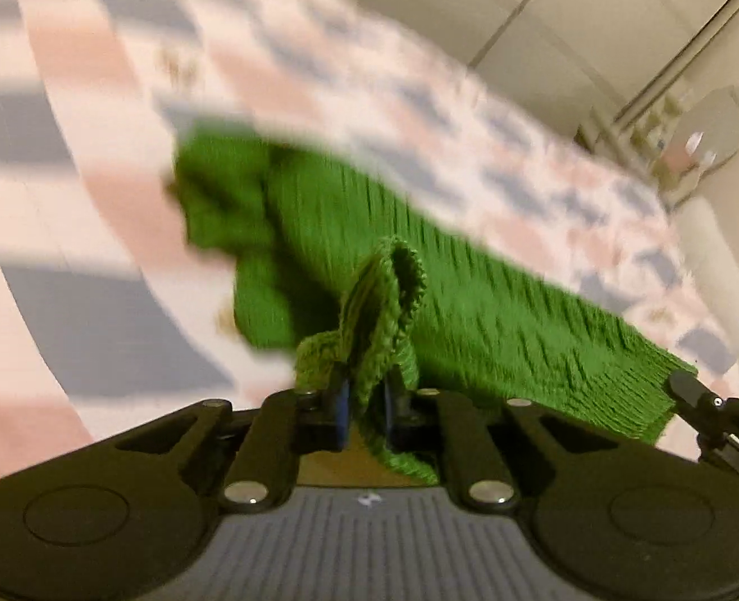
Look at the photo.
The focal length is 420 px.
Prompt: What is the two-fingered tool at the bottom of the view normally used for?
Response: Gripping and picking things up

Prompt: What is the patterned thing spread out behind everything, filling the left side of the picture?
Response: A checkered cloth

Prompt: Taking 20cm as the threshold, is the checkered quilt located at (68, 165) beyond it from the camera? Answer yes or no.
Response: Yes

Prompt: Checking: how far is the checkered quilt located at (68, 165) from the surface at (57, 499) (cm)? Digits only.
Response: 40.2

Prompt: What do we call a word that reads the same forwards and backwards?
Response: A word that reads the same both ways is called a palindrome.

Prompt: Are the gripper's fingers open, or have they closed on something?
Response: The gripper is closed on a fold of green knitted fabric.

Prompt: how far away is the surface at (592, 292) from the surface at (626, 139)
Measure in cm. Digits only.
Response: 162.0

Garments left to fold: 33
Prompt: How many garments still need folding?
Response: There are 33 garments left to fold.

